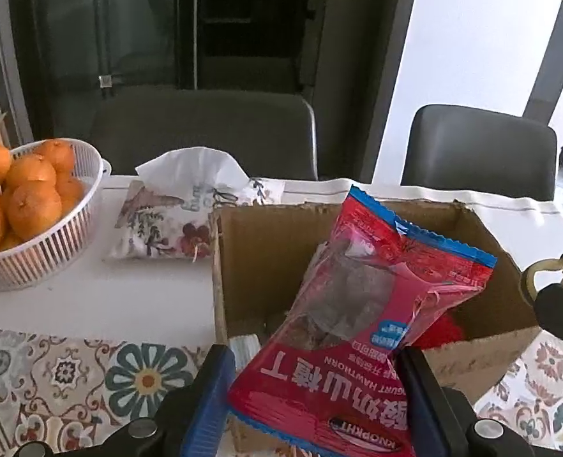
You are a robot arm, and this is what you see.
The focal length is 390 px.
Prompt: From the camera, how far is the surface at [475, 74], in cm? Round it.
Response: It's roughly 129 cm from the lens.

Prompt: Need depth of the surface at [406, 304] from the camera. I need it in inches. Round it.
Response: Approximately 4 in.

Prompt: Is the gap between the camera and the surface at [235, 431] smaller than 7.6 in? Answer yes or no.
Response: no

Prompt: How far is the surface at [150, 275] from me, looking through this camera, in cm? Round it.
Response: 45 cm from the camera.

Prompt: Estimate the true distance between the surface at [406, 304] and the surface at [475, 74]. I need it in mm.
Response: 1512 mm

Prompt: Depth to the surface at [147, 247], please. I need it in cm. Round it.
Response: Looks like 44 cm.

